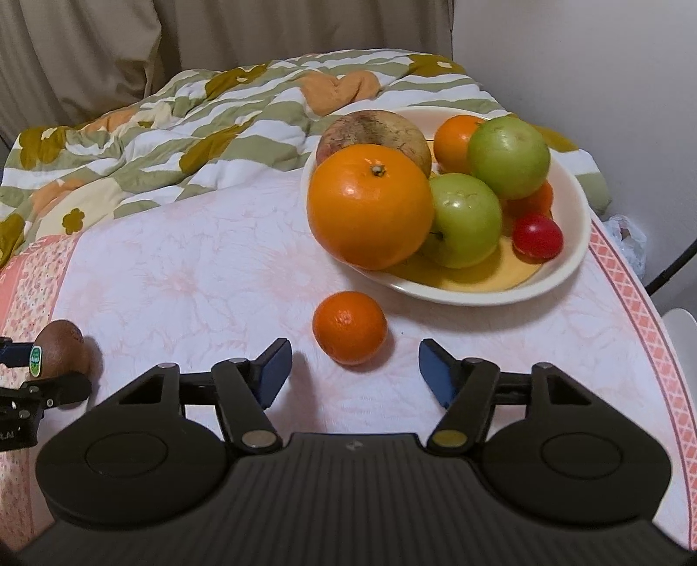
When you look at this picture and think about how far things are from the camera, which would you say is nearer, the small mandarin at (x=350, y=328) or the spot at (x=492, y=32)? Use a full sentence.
Of the small mandarin at (x=350, y=328) and the spot at (x=492, y=32), the shallower in depth is the small mandarin at (x=350, y=328).

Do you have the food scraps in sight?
No.

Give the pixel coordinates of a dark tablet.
I can't spot any dark tablet.

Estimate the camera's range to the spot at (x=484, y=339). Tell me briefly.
The spot at (x=484, y=339) sits 6.6 inches from the camera.

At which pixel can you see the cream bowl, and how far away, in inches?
(x=571, y=244), 6.7 inches

